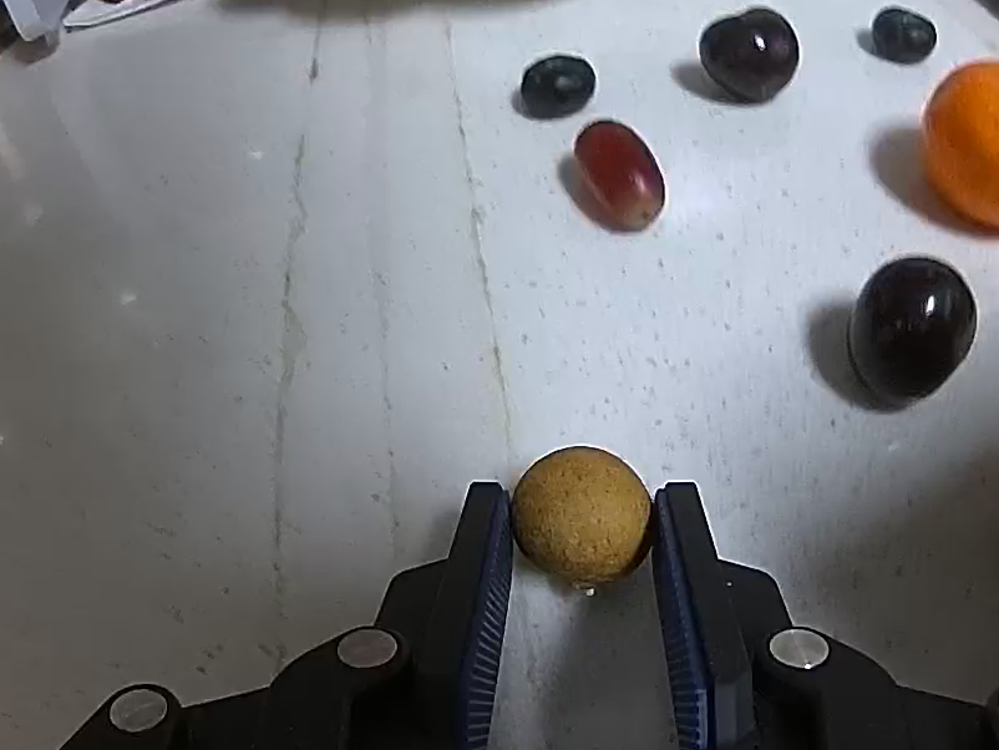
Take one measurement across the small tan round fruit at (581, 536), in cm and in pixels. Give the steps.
Physical size ~ 2.2 cm
Edge pixels: (581, 446), (581, 588)
Size in the image = 588 - 446 = 142 px
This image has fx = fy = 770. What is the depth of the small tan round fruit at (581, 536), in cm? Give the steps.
Distance from the camera = focal length * physical size / size in the image = 770 * 2.2 / 142 = 11.9 cm
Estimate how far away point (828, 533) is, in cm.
13.1
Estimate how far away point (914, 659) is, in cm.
11.3
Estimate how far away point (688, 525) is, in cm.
10.7
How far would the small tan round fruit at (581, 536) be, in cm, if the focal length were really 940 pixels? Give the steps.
Distance from the camera = focal length * physical size / size in the image = 940 * 2.2 / 142 = 14.6 cm
